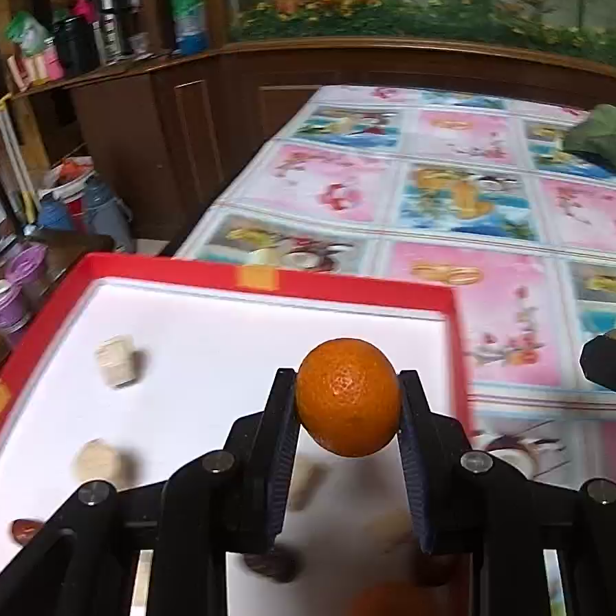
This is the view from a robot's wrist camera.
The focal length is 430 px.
[request] Where would the red-rimmed white tray at 212,328 land, bottom or top, once the image is given a quarter-turn counterclockwise? Answer in JSON.
[reply] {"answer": "bottom"}
[request] Suppose the red-rimmed white tray at 212,328 gets nudged to the right in the picture; would it end up more centred? Answer in JSON.
[reply] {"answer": "yes"}
